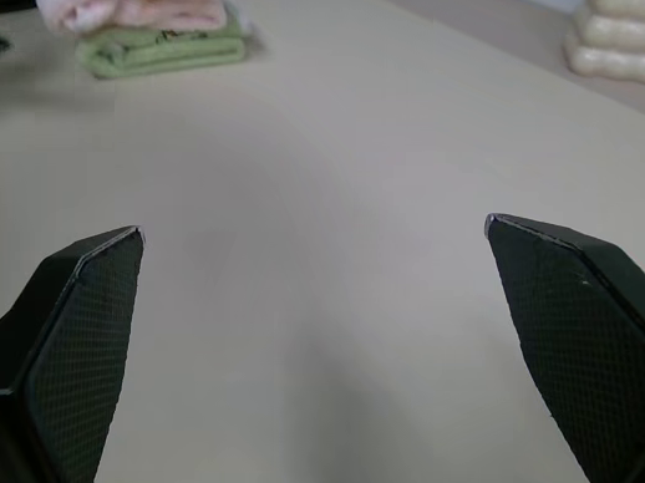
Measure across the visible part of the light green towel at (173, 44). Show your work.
Physical size ≈ 15.5 cm
Edge pixels: (80, 61), (243, 33)
Apparent size = √((243 − 80)² + (61 − 33)²) = 165 px
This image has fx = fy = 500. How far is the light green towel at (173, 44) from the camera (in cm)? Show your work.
Distance = focal length × physical size ÷ apparent size = 500 × 15.5 ÷ 165 = 47.0 cm
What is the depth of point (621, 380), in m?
0.06
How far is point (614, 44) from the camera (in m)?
0.47
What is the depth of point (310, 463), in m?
0.17
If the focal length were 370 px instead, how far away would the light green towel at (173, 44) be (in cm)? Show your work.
Distance = focal length × physical size ÷ apparent size = 370 × 15.5 ÷ 165 = 34.8 cm
